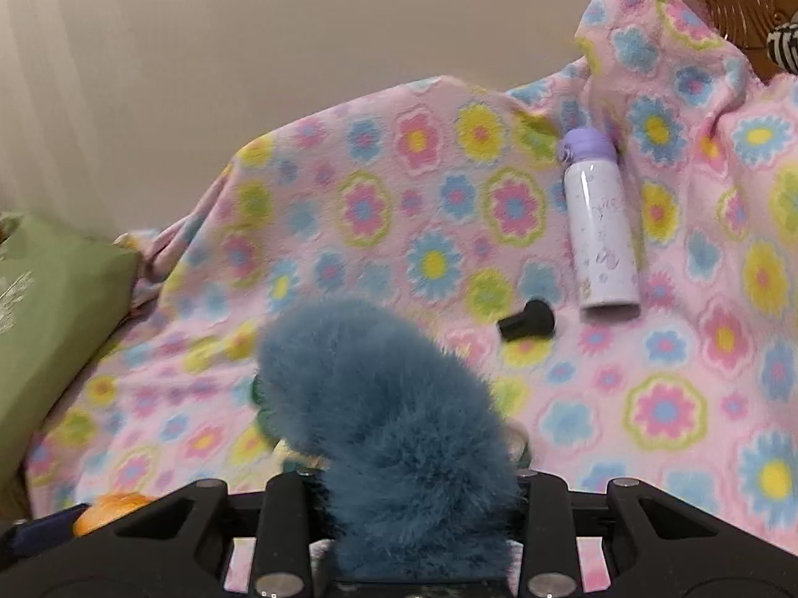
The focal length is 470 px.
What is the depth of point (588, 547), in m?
0.235
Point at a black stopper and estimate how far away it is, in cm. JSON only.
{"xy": [536, 320], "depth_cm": 43.7}
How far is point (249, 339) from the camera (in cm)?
54.6
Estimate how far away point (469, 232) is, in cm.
48.0
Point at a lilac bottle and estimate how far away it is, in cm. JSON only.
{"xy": [594, 188], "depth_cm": 41.4}
